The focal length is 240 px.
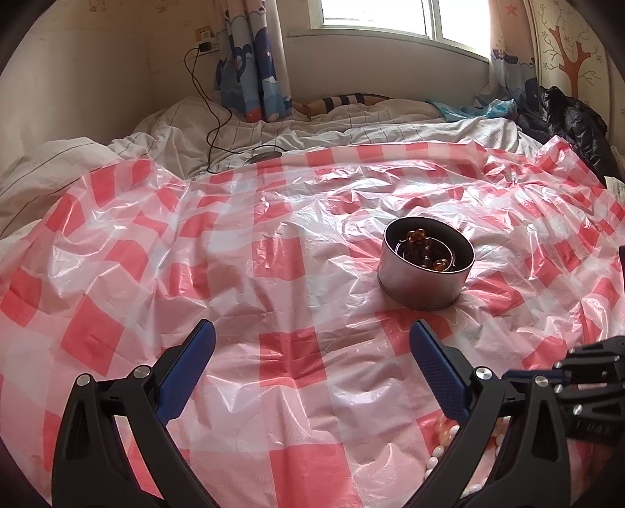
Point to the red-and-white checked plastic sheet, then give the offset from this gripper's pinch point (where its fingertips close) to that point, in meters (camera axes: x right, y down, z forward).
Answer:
(274, 274), offset (-0.036, -0.015, 0.109)

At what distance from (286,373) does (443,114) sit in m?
1.08

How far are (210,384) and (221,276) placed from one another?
0.374ft

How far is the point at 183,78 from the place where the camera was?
2.370ft

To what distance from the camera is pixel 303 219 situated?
1.003ft

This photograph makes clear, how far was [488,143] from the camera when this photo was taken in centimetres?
57.7

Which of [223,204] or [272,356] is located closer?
[272,356]

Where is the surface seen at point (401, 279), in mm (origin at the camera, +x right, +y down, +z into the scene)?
(82, 22, 208)

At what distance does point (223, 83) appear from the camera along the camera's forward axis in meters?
0.73

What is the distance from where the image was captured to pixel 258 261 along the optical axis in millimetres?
247

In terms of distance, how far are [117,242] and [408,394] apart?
326 millimetres

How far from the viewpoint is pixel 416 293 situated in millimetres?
202

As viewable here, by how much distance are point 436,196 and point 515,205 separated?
0.15m

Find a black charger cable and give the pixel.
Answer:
(213, 113)

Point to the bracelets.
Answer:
[441,446]

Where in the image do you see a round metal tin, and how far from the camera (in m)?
(426, 270), 0.186 m

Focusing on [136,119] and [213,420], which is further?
[136,119]

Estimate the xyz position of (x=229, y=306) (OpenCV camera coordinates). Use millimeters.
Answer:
(-75, 48, 212)

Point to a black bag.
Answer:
(570,117)

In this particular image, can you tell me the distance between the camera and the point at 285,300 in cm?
22.5

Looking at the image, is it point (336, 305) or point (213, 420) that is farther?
point (336, 305)

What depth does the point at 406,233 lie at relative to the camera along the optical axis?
0.25m
